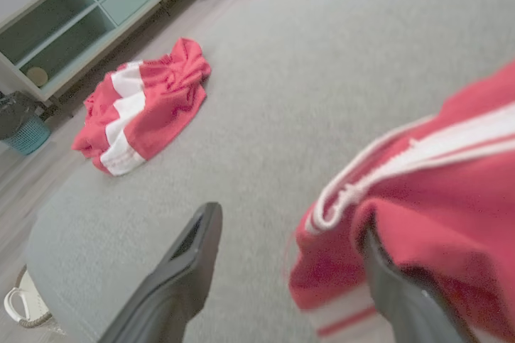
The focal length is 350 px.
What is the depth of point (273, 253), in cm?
20.6
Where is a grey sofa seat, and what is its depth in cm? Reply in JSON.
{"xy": [402, 32], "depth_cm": 27.4}
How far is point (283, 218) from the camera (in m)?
0.216
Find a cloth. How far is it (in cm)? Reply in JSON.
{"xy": [143, 103], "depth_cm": 36.2}
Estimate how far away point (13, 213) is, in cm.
141.3
